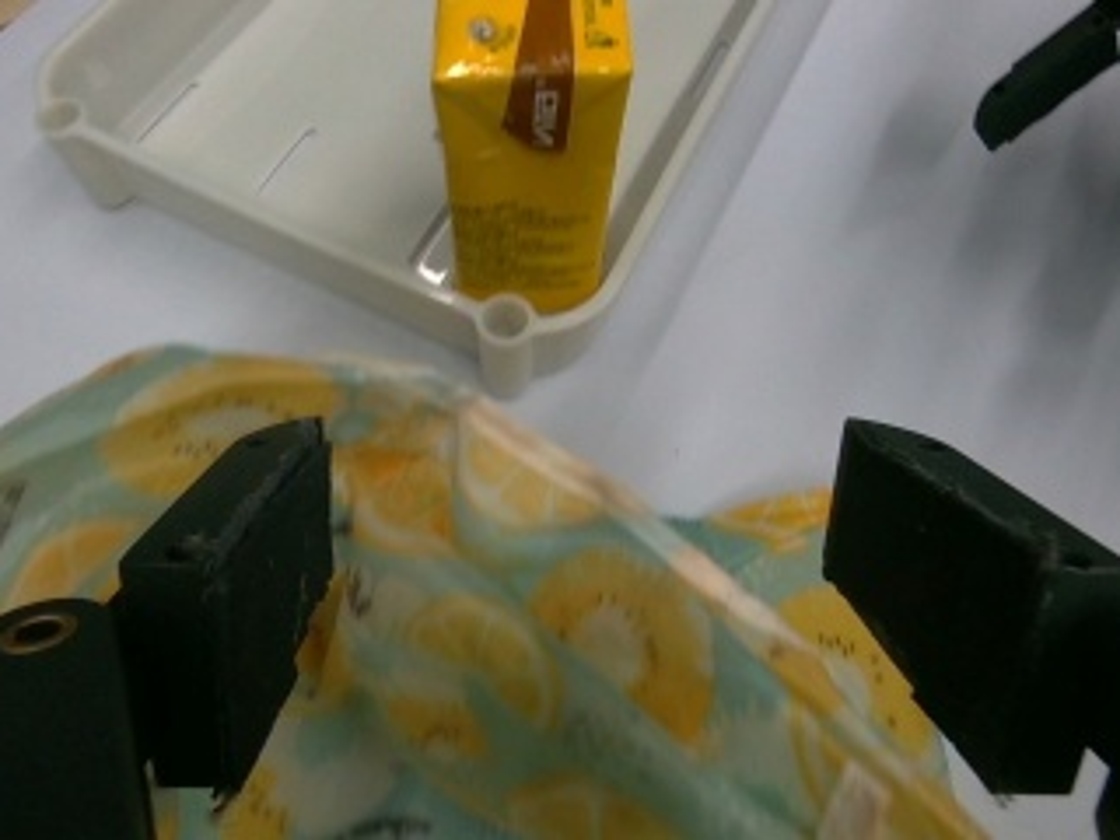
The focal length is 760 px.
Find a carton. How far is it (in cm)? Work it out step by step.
Location: (526, 148)
Edges: (446, 157), (617, 157)
Size in the image = 617 - 446 = 171 px
True size: about 3.9 cm
Depth = focal length * true size / size in the image = 760 * 3.9 / 171 = 17.3 cm
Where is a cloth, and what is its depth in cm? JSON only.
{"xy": [474, 614], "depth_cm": 14.5}
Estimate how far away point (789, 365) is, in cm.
24.6
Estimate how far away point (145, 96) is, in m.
0.291
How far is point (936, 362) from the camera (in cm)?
24.6
